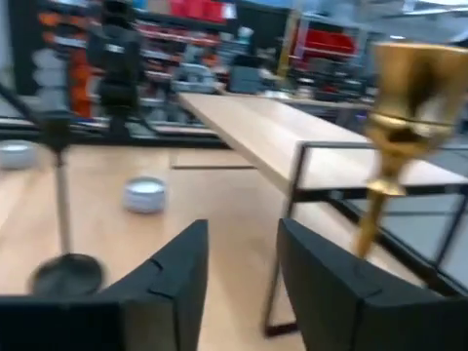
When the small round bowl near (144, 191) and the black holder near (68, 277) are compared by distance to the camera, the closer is the black holder.
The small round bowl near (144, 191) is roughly 5.7 cm across.
